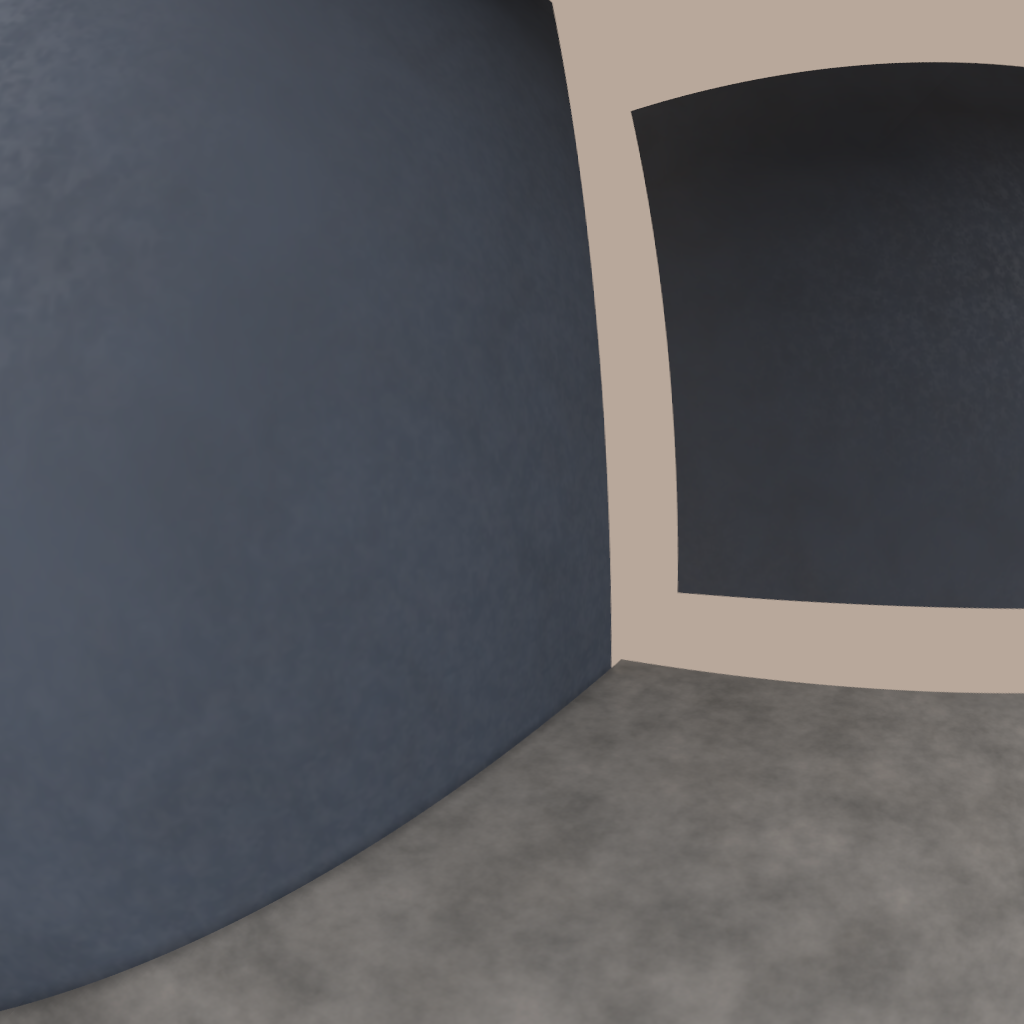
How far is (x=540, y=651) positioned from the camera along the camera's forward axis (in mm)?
1510

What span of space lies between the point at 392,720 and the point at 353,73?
5.174ft

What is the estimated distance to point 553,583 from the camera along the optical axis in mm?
1564

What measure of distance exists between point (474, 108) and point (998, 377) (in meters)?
2.807

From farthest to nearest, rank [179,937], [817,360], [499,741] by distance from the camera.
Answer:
[817,360], [499,741], [179,937]

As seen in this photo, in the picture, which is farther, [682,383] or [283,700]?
[682,383]

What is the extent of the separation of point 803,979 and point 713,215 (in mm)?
3400

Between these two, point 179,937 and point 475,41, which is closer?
point 179,937

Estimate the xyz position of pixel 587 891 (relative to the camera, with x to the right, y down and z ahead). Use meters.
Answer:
(0.155, 0.779, 0.792)

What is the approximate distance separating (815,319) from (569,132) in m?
1.658

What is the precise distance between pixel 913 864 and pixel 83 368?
70.48 inches

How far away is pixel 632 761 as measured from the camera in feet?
4.154

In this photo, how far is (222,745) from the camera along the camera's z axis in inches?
27.54

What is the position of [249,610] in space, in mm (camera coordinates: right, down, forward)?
(-460, 173, 766)

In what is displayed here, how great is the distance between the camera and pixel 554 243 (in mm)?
1562

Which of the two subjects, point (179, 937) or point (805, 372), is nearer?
point (179, 937)

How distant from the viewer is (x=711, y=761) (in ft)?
3.946

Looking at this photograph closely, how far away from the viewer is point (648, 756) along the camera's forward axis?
128.1cm

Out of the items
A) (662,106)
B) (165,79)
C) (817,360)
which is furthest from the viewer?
(662,106)

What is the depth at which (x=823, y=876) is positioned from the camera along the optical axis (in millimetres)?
679

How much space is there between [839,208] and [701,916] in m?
3.242

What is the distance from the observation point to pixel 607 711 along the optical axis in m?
1.584

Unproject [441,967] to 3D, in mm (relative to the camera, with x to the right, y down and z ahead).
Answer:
(-126, 814, 605)
